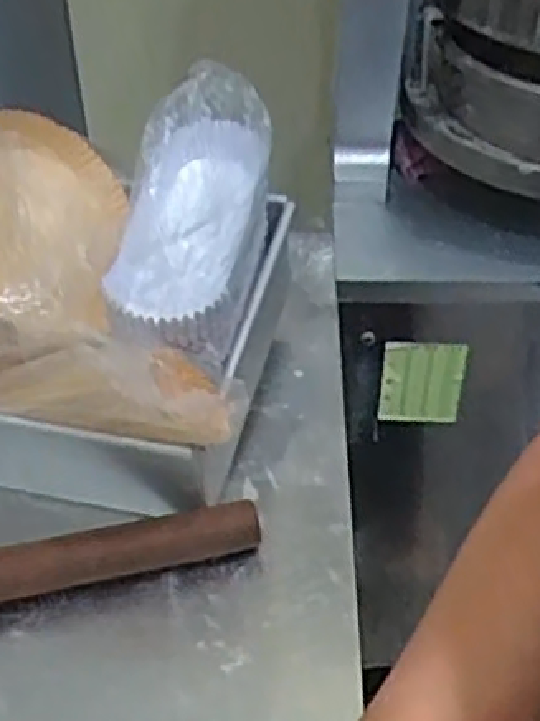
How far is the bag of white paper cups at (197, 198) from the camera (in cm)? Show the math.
Endpoints: (236, 71), (161, 343)
Physical span ≈ 15.5 cm
Span in pixels = √((236 − 161)² + (343 − 71)²) = 282 px
Focal length ≈ 970 px
Depth = focal length × physical span / span in pixels = 970 × 15.5 / 282 = 53.3 cm
